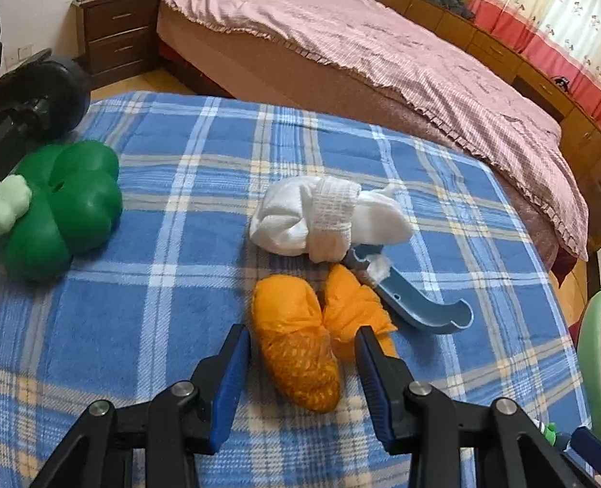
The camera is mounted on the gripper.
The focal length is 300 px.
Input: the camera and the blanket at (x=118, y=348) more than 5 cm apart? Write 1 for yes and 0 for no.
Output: 1
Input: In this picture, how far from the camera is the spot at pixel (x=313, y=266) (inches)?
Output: 6.1 in
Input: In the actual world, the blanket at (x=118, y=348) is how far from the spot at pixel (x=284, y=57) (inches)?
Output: 34.6 in
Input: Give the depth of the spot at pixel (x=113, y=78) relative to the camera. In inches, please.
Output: 44.9 in
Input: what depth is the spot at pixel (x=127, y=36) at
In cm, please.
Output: 101.3 cm
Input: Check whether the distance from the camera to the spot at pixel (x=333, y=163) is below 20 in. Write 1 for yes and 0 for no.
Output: 1
